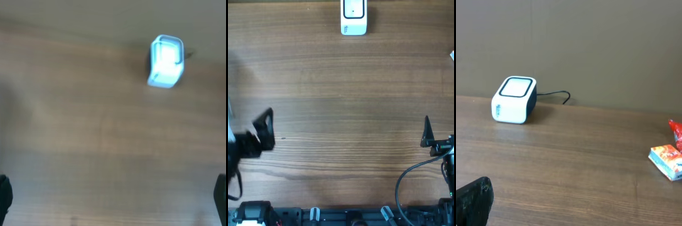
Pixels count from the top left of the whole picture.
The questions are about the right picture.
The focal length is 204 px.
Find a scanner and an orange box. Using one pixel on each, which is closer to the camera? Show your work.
Scanner: pixel (514, 99), depth ≈ 49.4 cm
Orange box: pixel (672, 161), depth ≈ 36.5 cm
Depths: 36.5 < 49.4
Closer to the camera: orange box
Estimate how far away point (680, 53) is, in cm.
55.1
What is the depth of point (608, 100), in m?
0.625
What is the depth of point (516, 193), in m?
0.318
